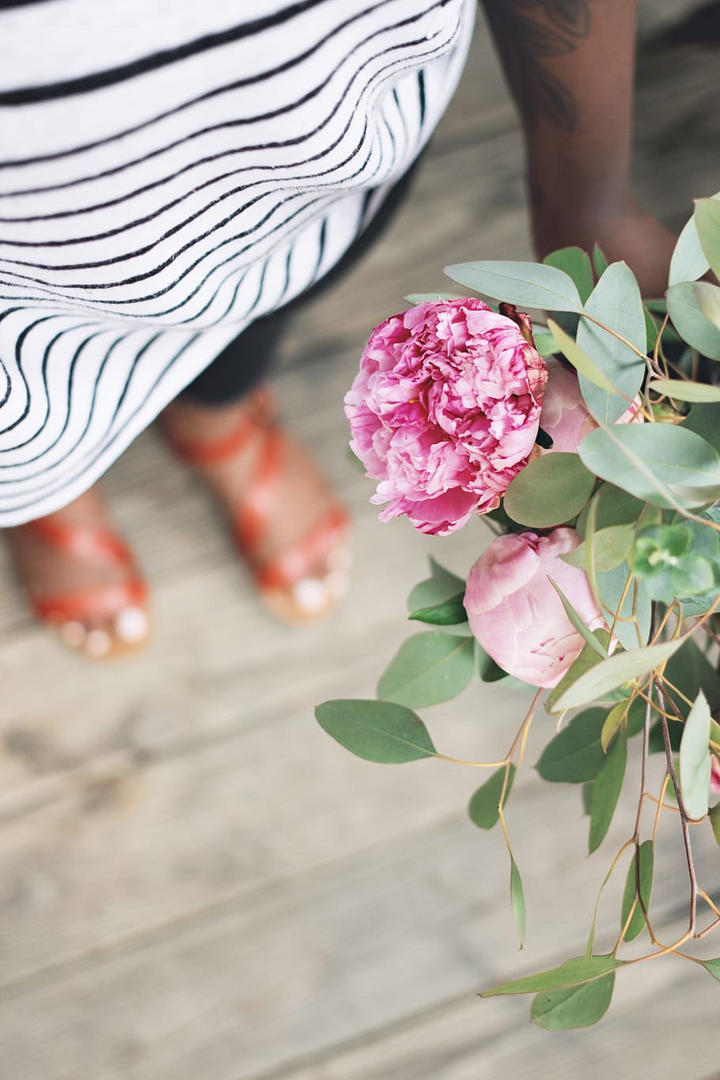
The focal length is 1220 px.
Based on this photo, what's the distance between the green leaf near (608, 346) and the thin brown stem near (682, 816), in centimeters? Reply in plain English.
My estimate is 20.4 cm.

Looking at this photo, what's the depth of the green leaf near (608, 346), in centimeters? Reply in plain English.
Close to 53.5 cm.

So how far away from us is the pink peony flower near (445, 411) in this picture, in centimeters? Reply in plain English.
About 49.9 cm.

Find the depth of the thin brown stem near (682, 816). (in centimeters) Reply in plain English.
About 51.3 cm.

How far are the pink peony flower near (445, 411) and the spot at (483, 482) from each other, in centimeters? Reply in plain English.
Just about 3.4 cm.

